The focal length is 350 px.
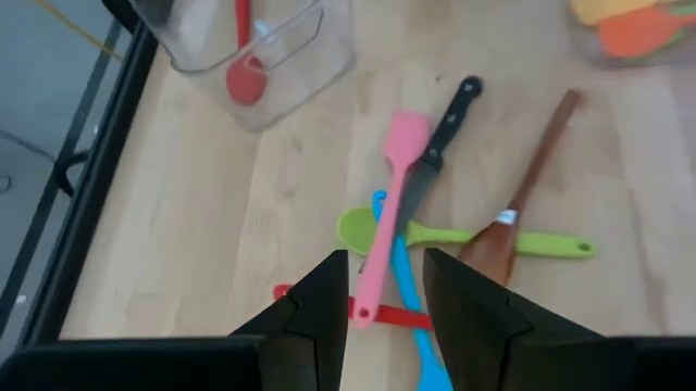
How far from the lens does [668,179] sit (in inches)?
11.05

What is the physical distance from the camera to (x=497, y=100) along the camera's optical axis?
0.33m

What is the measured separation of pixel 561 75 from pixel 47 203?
1.85m

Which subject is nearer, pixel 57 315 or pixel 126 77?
pixel 57 315

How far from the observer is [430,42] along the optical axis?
1.191 feet

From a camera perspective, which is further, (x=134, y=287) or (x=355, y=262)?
(x=134, y=287)

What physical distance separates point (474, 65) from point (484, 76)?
0.02 meters

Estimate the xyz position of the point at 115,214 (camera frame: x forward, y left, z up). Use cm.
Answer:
(35.4, 23.8, -1.6)

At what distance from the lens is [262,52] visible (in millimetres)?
276

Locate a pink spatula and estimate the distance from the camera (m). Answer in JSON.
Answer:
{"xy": [394, 190], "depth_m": 0.289}

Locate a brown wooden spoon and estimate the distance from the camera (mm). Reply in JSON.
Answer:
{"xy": [492, 250], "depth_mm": 261}

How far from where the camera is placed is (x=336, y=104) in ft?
1.17

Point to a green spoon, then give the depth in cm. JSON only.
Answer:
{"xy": [436, 235], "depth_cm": 28.3}

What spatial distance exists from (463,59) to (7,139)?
2118 millimetres

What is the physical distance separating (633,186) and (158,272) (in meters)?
0.42

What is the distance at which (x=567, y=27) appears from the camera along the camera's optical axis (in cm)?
34.3

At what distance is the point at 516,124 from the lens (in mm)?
318

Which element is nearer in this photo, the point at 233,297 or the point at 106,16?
the point at 233,297

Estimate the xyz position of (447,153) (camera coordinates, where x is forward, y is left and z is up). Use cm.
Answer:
(31.8, -8.7, 4.1)

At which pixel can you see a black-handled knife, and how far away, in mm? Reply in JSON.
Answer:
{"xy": [446, 124], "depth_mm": 308}

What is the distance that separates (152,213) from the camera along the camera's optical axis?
34.7 cm
